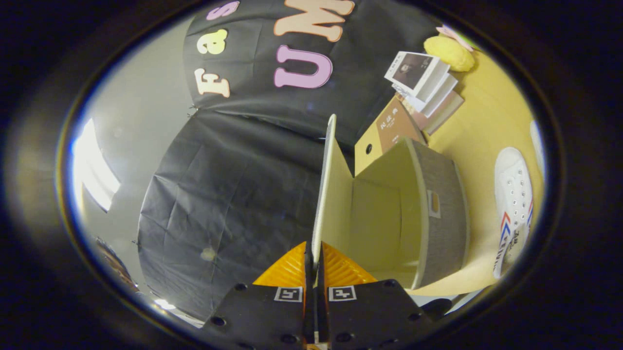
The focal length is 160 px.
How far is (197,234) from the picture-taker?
70.5cm

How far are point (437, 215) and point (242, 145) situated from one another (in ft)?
3.617

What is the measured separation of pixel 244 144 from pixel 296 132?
37.0 cm

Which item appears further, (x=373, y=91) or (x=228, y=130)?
(x=228, y=130)

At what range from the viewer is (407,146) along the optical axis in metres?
0.243

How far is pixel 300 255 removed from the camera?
0.365 feet

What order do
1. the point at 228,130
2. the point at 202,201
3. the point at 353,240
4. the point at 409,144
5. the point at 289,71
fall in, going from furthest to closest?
the point at 228,130 > the point at 202,201 > the point at 289,71 > the point at 353,240 > the point at 409,144

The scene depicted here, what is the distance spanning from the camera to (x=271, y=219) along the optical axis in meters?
0.826

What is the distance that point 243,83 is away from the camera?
0.782 meters

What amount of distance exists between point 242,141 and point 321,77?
2.308ft

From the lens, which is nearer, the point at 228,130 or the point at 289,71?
the point at 289,71

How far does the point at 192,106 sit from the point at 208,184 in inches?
39.92

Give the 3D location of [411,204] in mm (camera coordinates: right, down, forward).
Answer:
(251, 69, 361)

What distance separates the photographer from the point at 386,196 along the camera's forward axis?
386 mm

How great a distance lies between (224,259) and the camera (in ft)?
2.248

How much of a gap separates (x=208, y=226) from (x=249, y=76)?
107.1cm

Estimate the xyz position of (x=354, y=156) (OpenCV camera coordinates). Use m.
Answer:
(0.267, -0.193, 1.059)

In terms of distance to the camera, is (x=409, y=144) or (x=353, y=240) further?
(x=353, y=240)

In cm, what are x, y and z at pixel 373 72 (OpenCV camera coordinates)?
(29.0, -62.7, 57.6)

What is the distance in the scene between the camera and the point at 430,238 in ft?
0.462

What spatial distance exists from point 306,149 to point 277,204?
0.438 m

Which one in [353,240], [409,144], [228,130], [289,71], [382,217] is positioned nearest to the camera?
[409,144]

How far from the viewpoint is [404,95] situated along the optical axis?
38.0 cm
